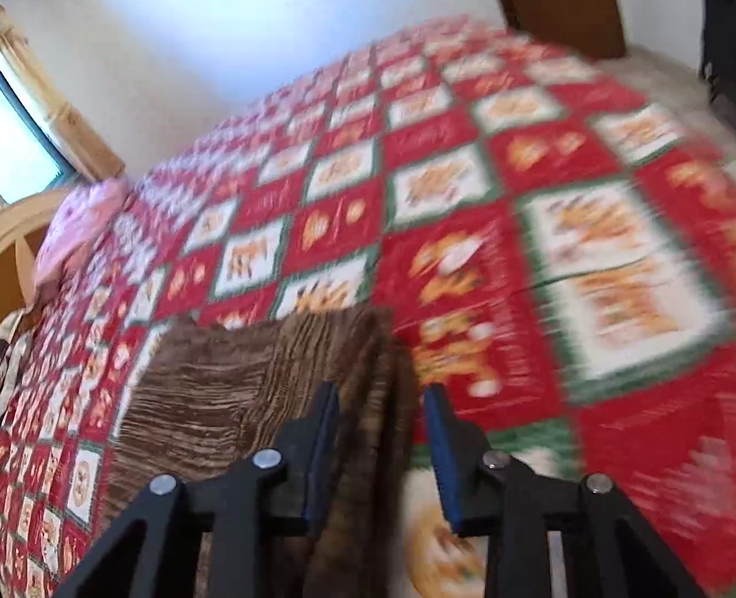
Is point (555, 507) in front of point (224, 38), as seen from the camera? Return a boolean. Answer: True
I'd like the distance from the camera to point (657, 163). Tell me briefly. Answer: Judging by eye, point (657, 163) is 16.0 centimeters from the camera.
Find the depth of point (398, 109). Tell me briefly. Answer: Measured from the camera, point (398, 109) is 35.6 centimeters away.
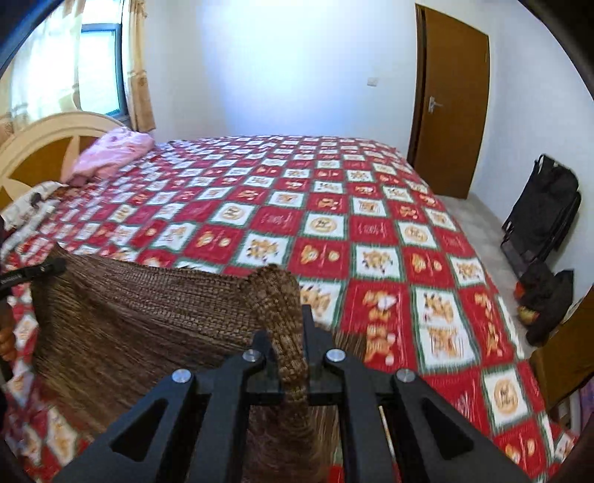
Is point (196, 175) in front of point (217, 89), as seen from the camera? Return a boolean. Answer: True
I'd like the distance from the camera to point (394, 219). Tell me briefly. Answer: Judging by eye, point (394, 219) is 38.5 centimeters from the camera.
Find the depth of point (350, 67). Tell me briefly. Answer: Measured from the camera, point (350, 67) is 113.3 centimeters away.
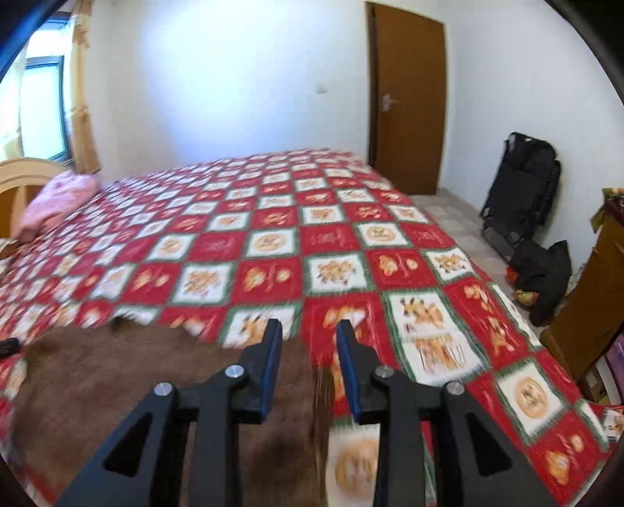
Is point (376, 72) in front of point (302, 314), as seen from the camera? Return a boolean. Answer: False
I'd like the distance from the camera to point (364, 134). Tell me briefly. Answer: Judging by eye, point (364, 134) is 148.7 centimeters from the camera.
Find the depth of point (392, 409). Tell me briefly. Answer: Measured from the camera, point (392, 409) is 5.7 centimeters away.
